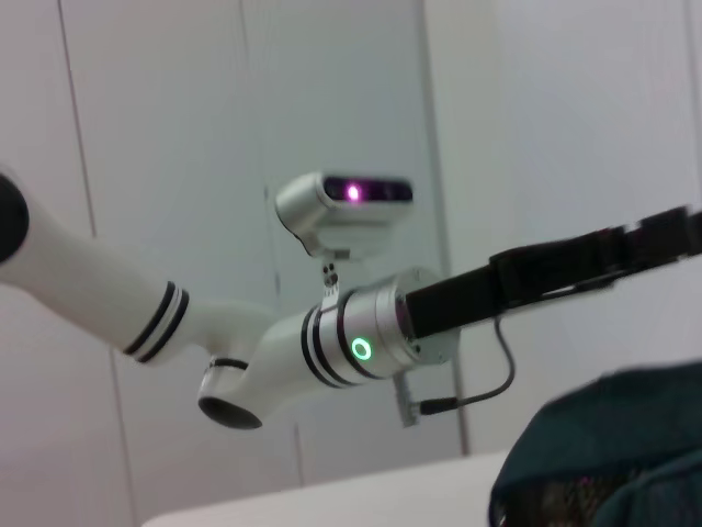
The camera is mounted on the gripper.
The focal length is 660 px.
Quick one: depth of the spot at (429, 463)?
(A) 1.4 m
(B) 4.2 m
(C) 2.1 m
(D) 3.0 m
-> A
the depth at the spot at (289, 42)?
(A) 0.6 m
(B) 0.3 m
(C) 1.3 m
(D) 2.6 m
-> C
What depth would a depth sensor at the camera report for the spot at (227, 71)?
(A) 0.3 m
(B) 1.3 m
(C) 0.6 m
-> B
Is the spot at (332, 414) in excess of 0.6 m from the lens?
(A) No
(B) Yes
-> B
